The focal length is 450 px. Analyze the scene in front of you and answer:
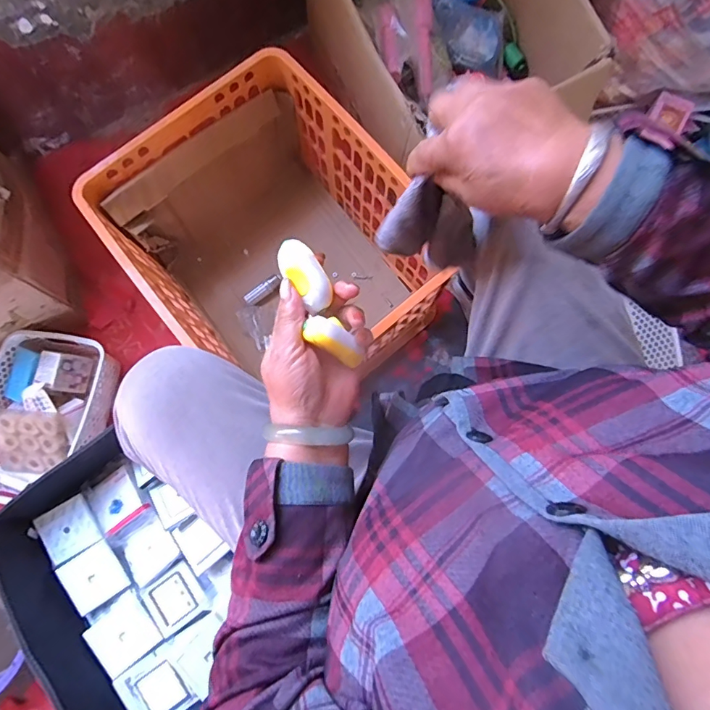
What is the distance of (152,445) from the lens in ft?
1.410

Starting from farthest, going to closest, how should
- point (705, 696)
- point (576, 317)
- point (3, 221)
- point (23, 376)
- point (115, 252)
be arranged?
point (23, 376), point (3, 221), point (115, 252), point (576, 317), point (705, 696)

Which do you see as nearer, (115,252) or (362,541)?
(362,541)

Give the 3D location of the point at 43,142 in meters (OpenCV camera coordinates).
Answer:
(-0.671, -0.459, 0.968)

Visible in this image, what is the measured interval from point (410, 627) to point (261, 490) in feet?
0.467

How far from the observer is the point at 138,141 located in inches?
27.03

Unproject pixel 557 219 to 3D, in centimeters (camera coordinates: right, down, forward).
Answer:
(12.7, -8.5, 28.2)

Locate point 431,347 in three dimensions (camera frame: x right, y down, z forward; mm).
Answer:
(153, -15, 897)

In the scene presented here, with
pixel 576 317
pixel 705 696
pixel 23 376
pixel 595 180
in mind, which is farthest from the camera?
pixel 23 376

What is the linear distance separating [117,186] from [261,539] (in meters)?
0.633

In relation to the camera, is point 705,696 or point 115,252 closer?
point 705,696

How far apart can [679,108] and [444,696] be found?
3.536ft

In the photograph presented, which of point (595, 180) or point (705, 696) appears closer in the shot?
point (705, 696)

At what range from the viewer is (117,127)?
3.344ft

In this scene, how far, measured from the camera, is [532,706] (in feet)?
0.528

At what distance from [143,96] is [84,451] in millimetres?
776

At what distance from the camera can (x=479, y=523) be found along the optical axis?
0.241 metres

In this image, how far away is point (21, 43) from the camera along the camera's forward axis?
0.792 m

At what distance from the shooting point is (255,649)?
0.304m

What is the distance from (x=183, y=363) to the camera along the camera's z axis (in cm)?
44.6

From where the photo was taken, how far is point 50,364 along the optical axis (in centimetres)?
80.2

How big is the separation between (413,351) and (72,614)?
0.727 meters

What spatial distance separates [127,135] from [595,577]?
48.16 inches
